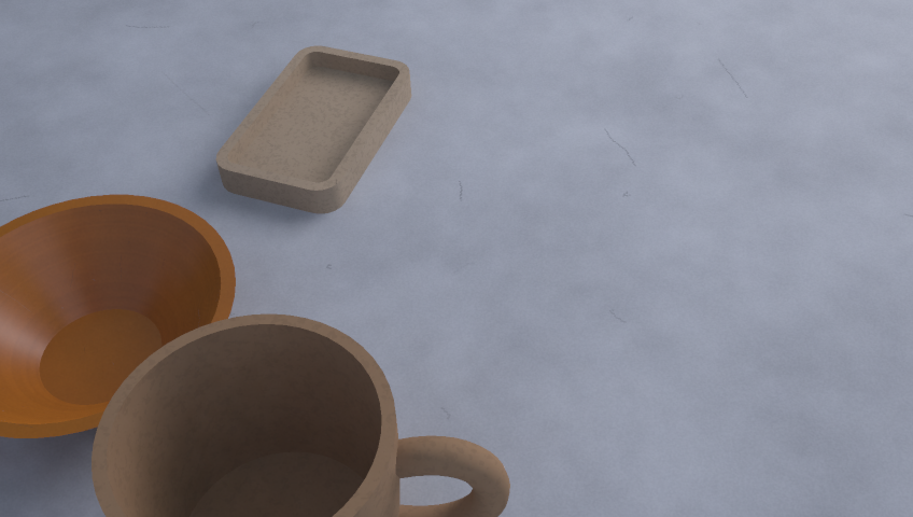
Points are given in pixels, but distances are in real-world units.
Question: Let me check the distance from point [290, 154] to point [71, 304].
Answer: ~4.1 in

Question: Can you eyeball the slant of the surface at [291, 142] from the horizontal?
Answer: ~0 deg

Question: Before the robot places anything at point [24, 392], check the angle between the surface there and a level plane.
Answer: ~44 deg

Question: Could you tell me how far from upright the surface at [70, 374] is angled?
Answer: ~90 deg

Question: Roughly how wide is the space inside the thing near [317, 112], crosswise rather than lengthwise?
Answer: ~1.8 in

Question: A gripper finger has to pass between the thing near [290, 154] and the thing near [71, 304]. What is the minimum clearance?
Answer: ~1.6 in

